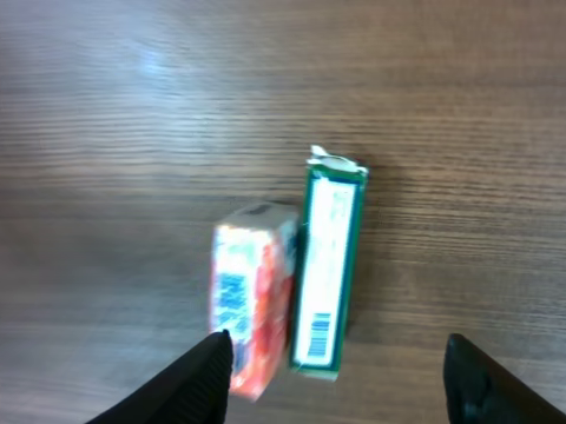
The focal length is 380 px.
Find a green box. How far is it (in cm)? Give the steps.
Pixel: (336, 177)
Edge pixels: (300, 259), (352, 266)
Size in the image = √((352 - 300)² + (266 - 259)²) = 52 px
Actual size ≈ 2.2 cm
Depth = focal length · actual size / size in the image = 380 · 2.2 / 52 = 16.1 cm
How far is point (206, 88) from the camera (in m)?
0.187
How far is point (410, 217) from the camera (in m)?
0.187
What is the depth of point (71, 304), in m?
0.223
